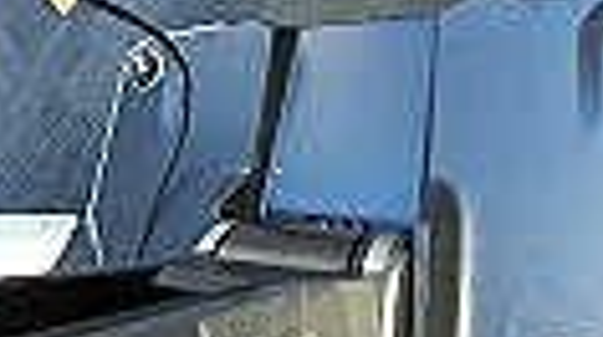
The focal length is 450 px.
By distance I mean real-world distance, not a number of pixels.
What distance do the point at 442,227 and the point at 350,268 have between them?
0.109 meters

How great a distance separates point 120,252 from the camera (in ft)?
1.846

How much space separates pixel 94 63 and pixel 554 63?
3.064 feet

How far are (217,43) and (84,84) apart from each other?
0.594 m

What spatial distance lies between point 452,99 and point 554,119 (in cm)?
9.1

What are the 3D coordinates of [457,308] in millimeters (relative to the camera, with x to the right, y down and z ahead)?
(135, 122, 383)

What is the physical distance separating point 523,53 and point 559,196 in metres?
0.135

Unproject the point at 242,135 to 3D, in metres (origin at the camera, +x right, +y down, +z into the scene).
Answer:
(-0.065, -0.038, 0.508)

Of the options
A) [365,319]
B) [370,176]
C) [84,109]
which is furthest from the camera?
[84,109]

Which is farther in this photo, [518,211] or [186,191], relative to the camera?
[186,191]

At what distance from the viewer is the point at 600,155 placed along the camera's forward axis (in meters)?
0.355

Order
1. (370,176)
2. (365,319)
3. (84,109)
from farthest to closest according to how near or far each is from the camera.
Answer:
(84,109)
(370,176)
(365,319)

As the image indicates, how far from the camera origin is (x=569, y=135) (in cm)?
36.8

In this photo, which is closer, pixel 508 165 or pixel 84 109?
pixel 508 165

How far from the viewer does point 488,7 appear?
1.374ft

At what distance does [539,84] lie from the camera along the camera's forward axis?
0.386 m

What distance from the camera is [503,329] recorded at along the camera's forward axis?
0.365 m

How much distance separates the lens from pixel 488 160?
0.394 meters

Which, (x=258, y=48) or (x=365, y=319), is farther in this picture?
(x=258, y=48)

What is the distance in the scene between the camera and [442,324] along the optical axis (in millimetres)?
386

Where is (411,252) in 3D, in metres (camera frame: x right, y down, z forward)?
(0.096, 0.073, 0.384)

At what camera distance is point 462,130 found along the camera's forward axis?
409mm

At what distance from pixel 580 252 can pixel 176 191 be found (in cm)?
42.0
